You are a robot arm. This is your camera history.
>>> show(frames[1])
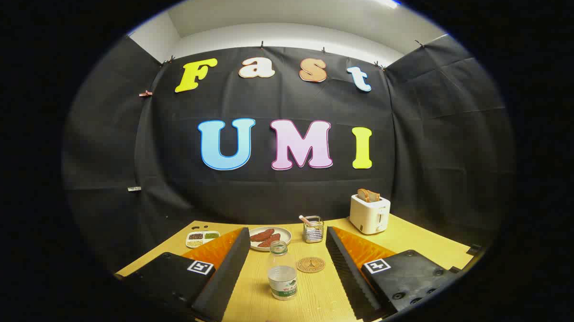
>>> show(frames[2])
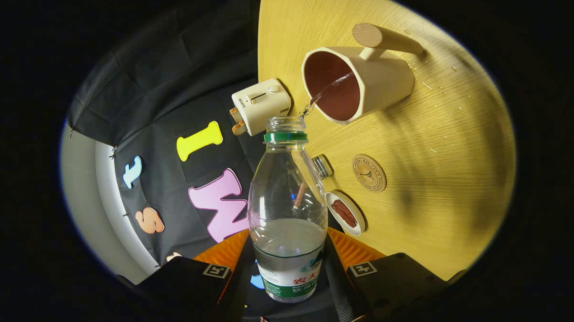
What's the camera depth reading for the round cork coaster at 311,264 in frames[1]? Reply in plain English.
The camera is separated from the round cork coaster at 311,264 in frames[1] by 37.1 centimetres.
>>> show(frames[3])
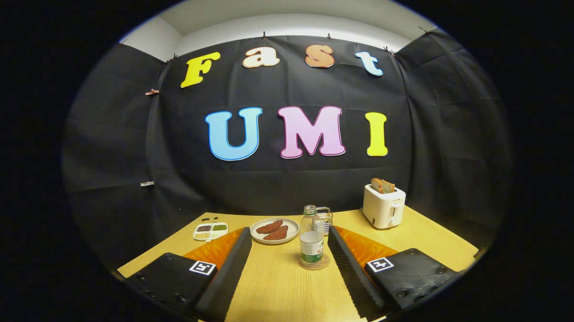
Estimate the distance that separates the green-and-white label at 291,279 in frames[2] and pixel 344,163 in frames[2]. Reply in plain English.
The actual distance between the green-and-white label at 291,279 in frames[2] and pixel 344,163 in frames[2] is close to 33.0 centimetres.
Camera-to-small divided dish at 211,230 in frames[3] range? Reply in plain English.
From the look of it, the small divided dish at 211,230 in frames[3] is 56.1 centimetres from the camera.
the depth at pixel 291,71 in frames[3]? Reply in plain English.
The distance between the camera and pixel 291,71 in frames[3] comes out to 77.7 centimetres.
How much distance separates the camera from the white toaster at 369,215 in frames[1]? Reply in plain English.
The estimated depth of the white toaster at 369,215 in frames[1] from the camera is 53.5 centimetres.
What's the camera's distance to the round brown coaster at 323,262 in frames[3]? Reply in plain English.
The depth of the round brown coaster at 323,262 in frames[3] is 34.0 centimetres.
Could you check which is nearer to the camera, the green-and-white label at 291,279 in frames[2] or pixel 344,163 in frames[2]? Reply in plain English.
In the comparison between the green-and-white label at 291,279 in frames[2] and pixel 344,163 in frames[2], the closer to the camera is the green-and-white label at 291,279 in frames[2].
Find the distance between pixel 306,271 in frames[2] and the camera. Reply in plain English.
Seen from the camera, pixel 306,271 in frames[2] lies at a depth of 9.2 centimetres.
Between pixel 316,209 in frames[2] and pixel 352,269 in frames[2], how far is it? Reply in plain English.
The straight-line distance between pixel 352,269 in frames[2] and pixel 316,209 in frames[2] is 5.3 centimetres.
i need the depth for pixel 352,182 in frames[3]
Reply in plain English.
The estimated depth of pixel 352,182 in frames[3] from the camera is 80.1 centimetres.
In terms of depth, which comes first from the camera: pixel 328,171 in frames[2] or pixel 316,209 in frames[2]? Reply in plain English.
Of pixel 328,171 in frames[2] and pixel 316,209 in frames[2], the camera is closer to pixel 316,209 in frames[2].
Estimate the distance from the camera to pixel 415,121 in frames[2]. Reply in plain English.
Measured from the camera, pixel 415,121 in frames[2] is 14.0 centimetres away.
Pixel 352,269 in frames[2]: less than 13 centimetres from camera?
yes
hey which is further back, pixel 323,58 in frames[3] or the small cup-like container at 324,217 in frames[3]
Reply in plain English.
Between pixel 323,58 in frames[3] and the small cup-like container at 324,217 in frames[3], the object deeper in the scene is pixel 323,58 in frames[3].
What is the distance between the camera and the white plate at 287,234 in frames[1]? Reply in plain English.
Along the camera's viewing axis, the white plate at 287,234 in frames[1] is 60.2 centimetres out.
